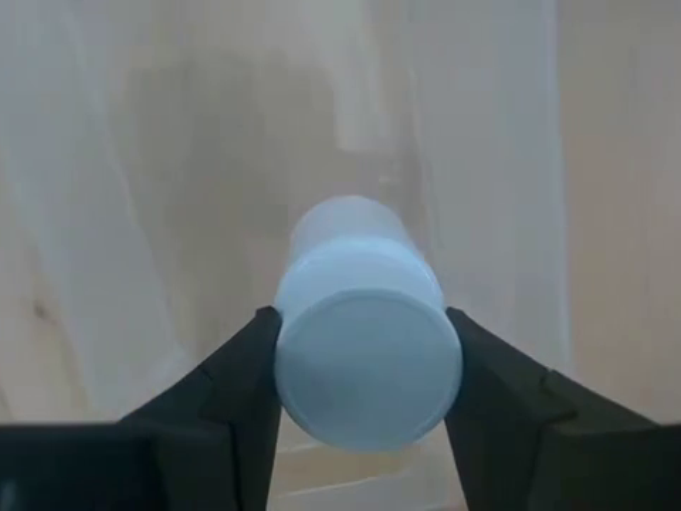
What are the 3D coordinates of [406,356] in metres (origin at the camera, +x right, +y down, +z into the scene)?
(0.012, 0.018, 0.083)

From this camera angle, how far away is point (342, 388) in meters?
0.084

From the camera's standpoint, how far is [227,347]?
0.077 metres

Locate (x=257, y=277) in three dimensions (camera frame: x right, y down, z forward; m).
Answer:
(-0.038, 0.010, 0.206)

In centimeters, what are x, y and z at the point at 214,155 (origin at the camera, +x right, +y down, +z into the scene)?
(-5.3, -4.2, 18.8)

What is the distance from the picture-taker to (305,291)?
0.290 ft

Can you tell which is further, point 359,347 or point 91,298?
point 91,298

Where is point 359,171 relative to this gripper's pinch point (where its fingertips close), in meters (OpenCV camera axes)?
(0.004, -0.054, 0.086)

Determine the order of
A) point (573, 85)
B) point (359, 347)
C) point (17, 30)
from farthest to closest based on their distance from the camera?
point (573, 85) → point (17, 30) → point (359, 347)

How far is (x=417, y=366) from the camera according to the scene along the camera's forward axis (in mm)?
84

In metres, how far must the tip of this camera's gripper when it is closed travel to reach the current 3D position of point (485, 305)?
0.129

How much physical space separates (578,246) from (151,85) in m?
0.199

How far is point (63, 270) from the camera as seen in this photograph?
0.197 meters

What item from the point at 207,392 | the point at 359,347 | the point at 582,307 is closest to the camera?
the point at 207,392

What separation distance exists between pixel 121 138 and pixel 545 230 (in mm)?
189

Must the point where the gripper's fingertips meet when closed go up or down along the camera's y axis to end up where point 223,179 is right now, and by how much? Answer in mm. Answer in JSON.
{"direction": "up", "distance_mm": 50}

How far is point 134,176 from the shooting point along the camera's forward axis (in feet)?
0.613

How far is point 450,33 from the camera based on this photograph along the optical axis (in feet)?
0.599

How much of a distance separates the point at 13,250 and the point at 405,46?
0.188 metres

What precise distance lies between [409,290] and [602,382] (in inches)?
8.14

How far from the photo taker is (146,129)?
18.2 cm

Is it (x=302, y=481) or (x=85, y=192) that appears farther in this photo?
(x=302, y=481)

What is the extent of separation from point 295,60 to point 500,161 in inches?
3.78

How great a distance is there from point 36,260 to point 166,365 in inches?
2.97

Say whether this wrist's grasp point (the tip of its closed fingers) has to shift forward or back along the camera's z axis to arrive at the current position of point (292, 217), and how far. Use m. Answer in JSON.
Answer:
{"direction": "forward", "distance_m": 0.089}

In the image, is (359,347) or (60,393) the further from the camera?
(60,393)

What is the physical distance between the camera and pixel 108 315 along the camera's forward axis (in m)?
0.205
